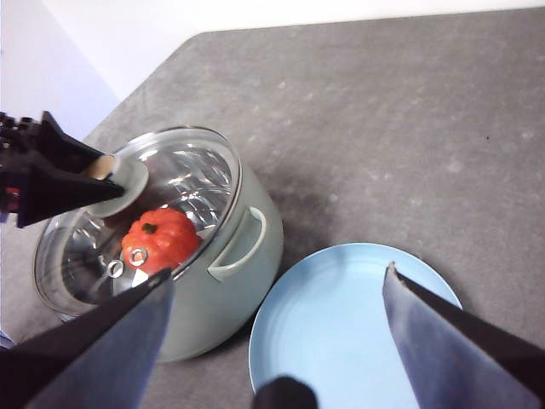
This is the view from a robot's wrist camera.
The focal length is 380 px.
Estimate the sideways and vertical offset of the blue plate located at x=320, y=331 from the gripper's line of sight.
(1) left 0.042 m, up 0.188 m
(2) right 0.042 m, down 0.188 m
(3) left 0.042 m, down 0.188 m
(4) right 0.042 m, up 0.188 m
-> (2) right 0.042 m, down 0.188 m
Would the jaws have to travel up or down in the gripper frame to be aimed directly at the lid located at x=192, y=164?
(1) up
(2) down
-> (2) down
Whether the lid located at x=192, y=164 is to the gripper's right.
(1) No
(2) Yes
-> (1) No
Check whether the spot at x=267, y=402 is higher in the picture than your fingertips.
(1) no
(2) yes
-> (1) no
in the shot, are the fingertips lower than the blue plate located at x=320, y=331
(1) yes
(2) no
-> (2) no
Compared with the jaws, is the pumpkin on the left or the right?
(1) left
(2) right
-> (1) left
